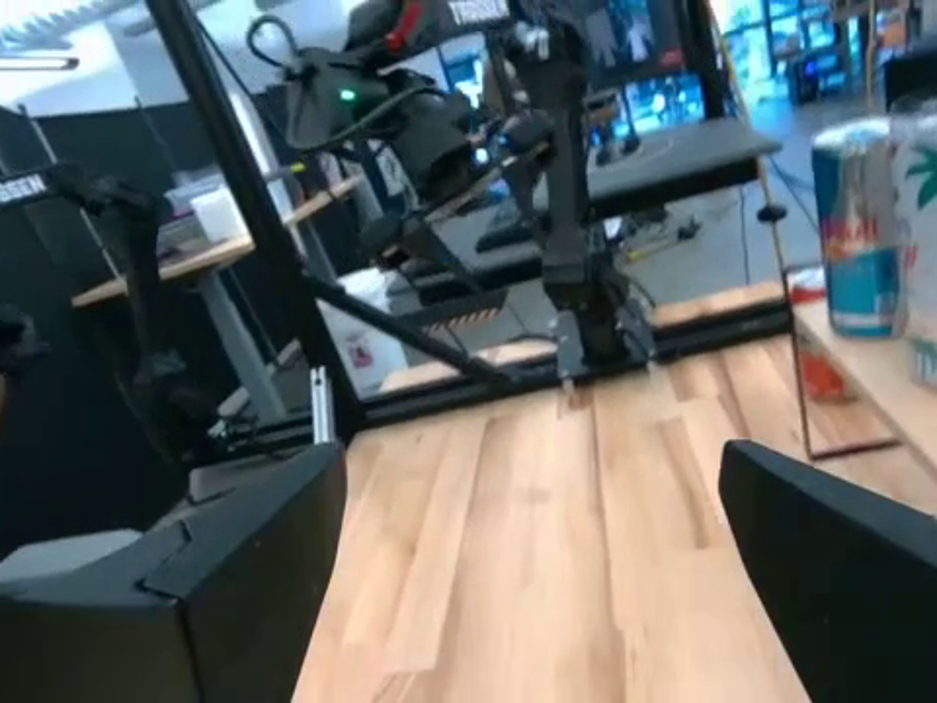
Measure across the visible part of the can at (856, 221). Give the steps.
Real size ≈ 13.7 cm
Opposite edges: (849, 123), (866, 335)
Apparent size = √((866 − 849)² + (335 − 123)²) = 213 px
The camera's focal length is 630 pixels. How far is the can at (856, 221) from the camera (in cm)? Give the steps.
Distance from the camera = focal length × real size / apparent size = 630 × 13.7 / 213 = 40.5 cm
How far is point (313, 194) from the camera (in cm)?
324.6
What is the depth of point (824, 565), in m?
0.080
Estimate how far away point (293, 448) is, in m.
0.915
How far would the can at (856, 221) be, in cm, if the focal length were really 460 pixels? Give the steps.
Distance from the camera = focal length × real size / apparent size = 460 × 13.7 / 213 = 29.6 cm
